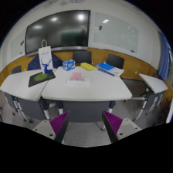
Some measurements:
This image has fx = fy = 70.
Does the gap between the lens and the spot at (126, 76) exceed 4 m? no
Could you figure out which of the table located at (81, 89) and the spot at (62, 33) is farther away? spot at (62, 33)
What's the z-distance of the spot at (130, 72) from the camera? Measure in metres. 2.03
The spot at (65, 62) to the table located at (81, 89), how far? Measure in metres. 0.37
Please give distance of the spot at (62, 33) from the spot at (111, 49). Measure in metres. 1.31
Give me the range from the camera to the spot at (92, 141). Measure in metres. 0.76
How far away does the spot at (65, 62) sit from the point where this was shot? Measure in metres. 0.66
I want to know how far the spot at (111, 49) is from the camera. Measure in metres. 1.55
